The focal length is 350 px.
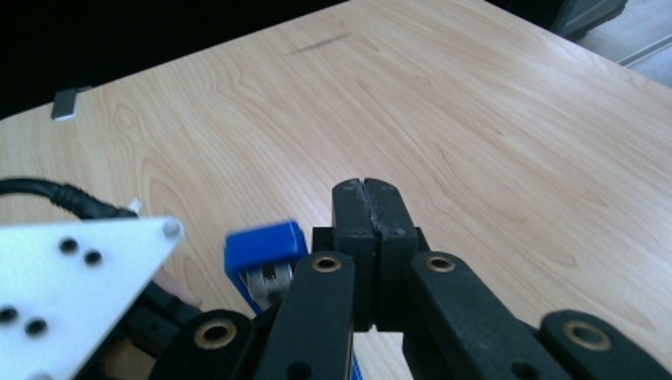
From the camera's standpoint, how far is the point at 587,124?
1.060 feet

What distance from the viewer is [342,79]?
37.7cm

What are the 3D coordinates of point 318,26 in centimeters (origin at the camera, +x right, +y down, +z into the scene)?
(-2.3, -20.9, 44.7)

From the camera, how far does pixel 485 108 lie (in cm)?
34.1

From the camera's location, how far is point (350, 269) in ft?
0.22

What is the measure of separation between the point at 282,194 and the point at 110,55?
1.337 feet

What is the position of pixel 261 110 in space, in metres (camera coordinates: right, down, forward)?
(-0.074, -0.080, 0.351)

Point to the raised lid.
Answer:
(263, 243)

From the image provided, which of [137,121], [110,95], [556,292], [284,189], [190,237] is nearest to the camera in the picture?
[556,292]

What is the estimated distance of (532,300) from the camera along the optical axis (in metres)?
0.23

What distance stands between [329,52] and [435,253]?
1.242 feet

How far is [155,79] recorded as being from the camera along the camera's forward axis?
38.9cm

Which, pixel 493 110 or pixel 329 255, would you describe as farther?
pixel 493 110

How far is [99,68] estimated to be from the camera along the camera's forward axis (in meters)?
0.51

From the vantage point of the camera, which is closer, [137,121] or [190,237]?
[190,237]

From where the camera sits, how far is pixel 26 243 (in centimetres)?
9.8

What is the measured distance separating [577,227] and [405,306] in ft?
0.79

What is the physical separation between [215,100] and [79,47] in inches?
10.83
